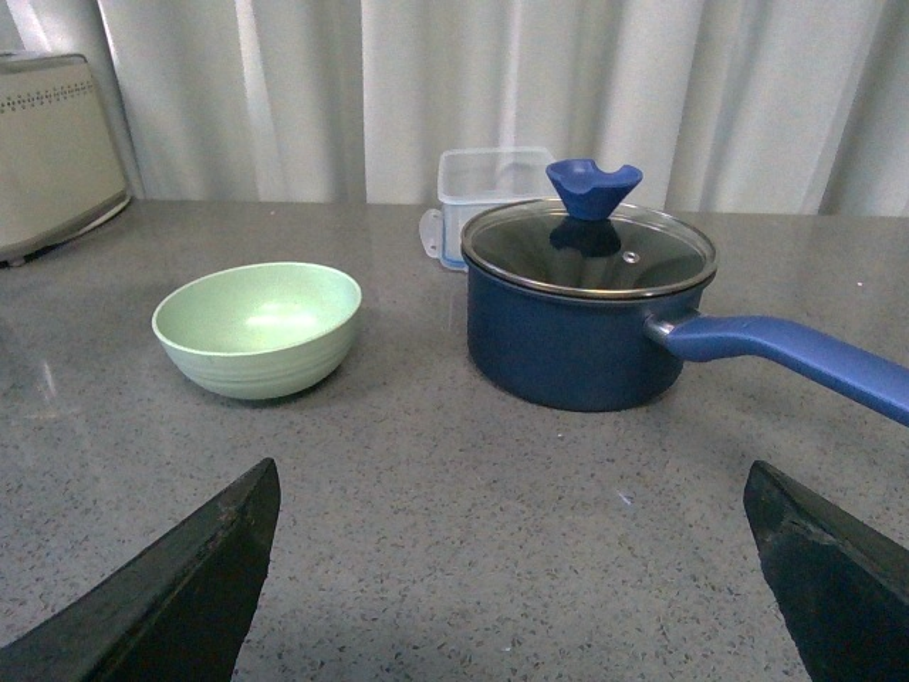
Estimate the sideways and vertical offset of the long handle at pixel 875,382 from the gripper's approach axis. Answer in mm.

Right by 167 millimeters, down by 60 millimeters.

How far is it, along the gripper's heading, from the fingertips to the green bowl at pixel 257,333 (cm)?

30.3 centimeters.

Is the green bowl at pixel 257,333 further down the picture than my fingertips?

No.

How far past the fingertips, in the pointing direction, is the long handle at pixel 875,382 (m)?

0.120 meters.

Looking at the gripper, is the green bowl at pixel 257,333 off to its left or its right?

Left.

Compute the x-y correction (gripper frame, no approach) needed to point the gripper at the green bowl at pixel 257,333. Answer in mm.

Left by 160 millimeters, down by 137 millimeters.

